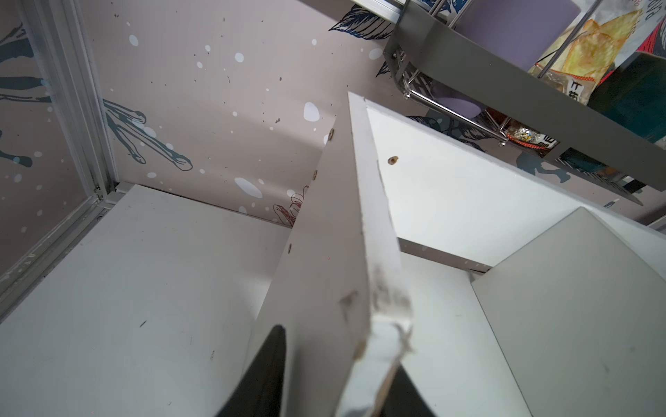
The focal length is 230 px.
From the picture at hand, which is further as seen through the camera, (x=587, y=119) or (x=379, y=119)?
(x=587, y=119)

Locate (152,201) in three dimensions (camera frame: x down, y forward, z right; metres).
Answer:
(-0.005, 0.452, -0.341)

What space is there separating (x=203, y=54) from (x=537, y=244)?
466 mm

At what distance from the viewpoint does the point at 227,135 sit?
0.43 m

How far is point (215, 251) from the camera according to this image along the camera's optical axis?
432 millimetres

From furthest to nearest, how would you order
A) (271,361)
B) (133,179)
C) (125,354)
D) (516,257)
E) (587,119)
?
(133,179) → (125,354) → (587,119) → (516,257) → (271,361)

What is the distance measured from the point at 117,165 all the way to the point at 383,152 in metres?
0.56

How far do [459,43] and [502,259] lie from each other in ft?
0.59

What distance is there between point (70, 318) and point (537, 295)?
0.52 metres

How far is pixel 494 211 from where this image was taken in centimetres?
17.0

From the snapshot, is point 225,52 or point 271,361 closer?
point 271,361

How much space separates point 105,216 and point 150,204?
65 millimetres

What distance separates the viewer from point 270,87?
0.39m

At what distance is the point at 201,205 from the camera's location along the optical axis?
48.6cm

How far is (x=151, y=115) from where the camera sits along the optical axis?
0.41 m

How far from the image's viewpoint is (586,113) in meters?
0.23

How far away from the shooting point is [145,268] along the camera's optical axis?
37.0 centimetres

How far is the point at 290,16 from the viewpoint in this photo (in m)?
0.33

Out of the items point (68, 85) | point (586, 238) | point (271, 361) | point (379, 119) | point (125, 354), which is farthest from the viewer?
point (68, 85)

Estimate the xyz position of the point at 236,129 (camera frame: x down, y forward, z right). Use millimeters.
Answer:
(-127, 429, -169)

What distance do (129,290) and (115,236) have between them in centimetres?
9.9

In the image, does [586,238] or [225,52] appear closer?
[586,238]

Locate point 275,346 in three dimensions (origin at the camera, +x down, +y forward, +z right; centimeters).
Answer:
(4.5, 8.0, -1.8)
